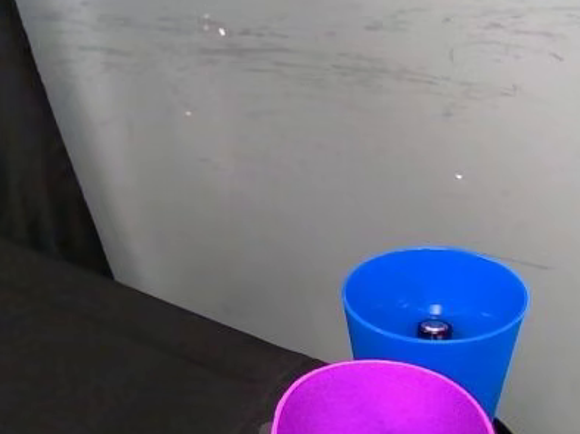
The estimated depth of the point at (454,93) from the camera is 59cm.
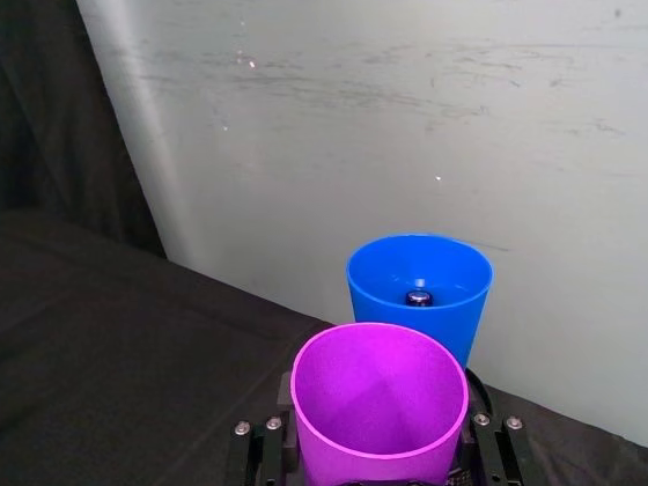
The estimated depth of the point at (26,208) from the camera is 73cm.
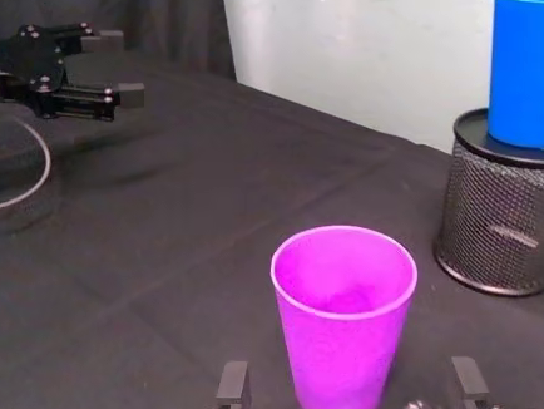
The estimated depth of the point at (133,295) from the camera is 33cm.
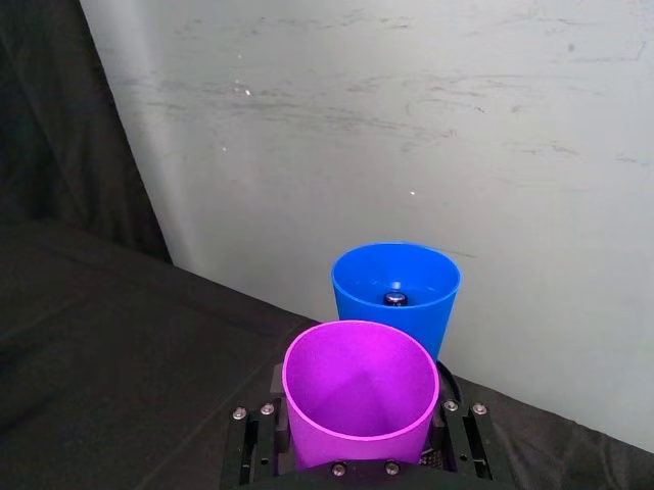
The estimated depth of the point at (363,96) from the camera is 60cm.
